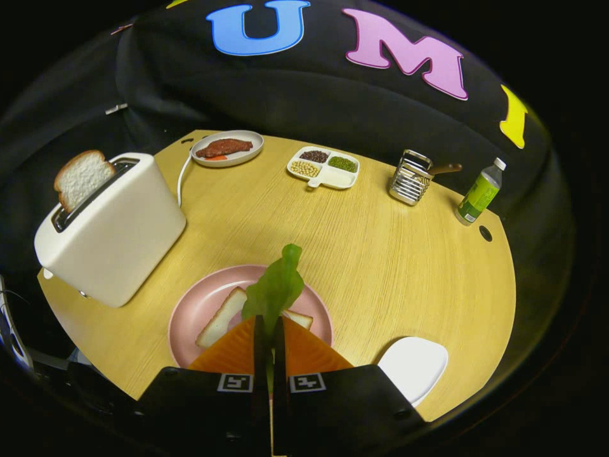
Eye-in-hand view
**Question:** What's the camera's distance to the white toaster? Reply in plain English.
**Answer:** Roughly 165 mm.

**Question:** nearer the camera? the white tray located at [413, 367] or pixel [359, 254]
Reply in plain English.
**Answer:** The white tray located at [413, 367] is nearer.

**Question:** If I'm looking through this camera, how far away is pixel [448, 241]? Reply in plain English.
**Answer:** I'd say 353 mm.

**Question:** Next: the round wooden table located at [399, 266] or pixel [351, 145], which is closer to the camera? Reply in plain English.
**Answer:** I'd say the round wooden table located at [399, 266].

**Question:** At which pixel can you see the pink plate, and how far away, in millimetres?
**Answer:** [191, 304], 217 mm

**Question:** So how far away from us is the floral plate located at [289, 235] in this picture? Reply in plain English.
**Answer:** I can't find the floral plate in this picture.

